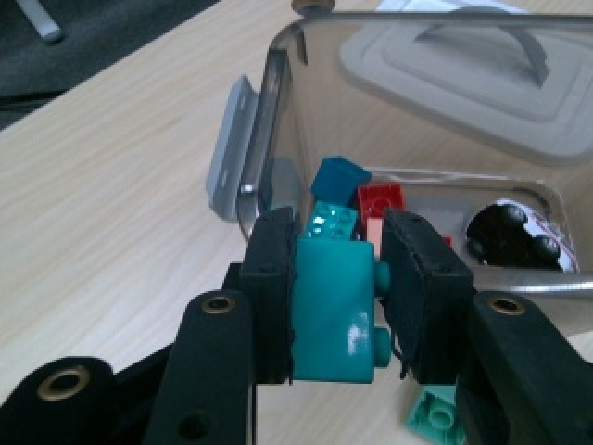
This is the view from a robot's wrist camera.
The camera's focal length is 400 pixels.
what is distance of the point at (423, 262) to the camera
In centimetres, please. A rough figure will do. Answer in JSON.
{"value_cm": 8}
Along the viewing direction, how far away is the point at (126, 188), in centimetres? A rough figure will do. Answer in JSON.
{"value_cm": 34}
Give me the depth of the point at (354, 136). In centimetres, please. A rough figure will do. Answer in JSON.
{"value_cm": 35}
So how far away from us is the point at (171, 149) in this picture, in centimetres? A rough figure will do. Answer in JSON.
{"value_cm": 36}
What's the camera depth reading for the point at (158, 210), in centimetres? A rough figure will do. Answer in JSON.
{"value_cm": 33}
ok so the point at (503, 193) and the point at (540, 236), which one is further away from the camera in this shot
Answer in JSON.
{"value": "point at (503, 193)"}
